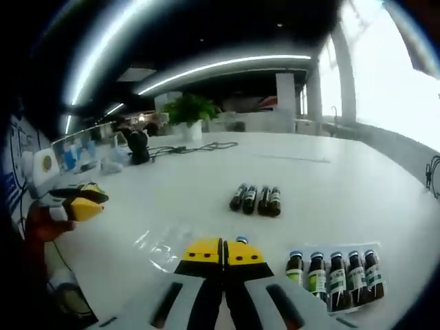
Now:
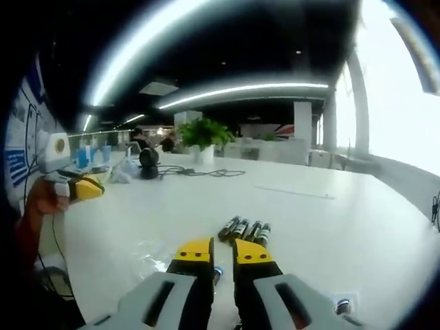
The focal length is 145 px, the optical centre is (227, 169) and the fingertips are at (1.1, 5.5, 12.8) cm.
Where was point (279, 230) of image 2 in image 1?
[288, 193]
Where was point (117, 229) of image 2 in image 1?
[120, 221]
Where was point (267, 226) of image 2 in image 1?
[276, 189]
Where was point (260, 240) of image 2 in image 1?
[274, 204]
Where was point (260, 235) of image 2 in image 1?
[272, 199]
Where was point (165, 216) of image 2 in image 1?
[167, 196]
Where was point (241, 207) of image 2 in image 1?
[244, 174]
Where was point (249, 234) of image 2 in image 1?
[261, 199]
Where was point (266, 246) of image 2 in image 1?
[280, 209]
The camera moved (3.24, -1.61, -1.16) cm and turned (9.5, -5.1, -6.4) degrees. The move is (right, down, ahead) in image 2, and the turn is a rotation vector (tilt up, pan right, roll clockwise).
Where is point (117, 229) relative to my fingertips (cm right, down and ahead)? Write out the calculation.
In image 1: (120, 221)
Lens distortion: too large to triangulate
Depth by eye ~ 22.1 cm
Right of the camera ~ -23.0 cm
Down from the camera ~ 12.8 cm
From the fingertips = (right, down, depth) - fingertips = (-23.0, 12.8, 22.1) - (1.1, 5.5, 12.8) = (-24.1, 7.3, 9.3) cm
Between the fingers? no
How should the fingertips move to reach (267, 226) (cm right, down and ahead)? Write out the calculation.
In image 1: (276, 189)
Lens distortion: small
Without the rotation = (276, 189) rotated by (-9.5, 5.1, 6.4) degrees = (289, 222)
Parallax in x = 289 - 267 = 22 px
Pixels from centre = 289 - 227 = 62 px
Depth = (focal length * move right - pixels from centre * move ahead) / parallax = (145 * 3.24 - 62 * (-1.16)) / 22 = (469.8 - (-71.92)) / 22 = 541.72 / 22 = 24.6 cm
Right of the camera ~ 7.5 cm
Down from the camera ~ 10.6 cm
From the fingertips = (right, down, depth) - fingertips = (7.5, 10.6, 24.6) - (1.1, 5.5, 12.8) = (6.4, 5.1, 11.8) cm
Between the fingers? no
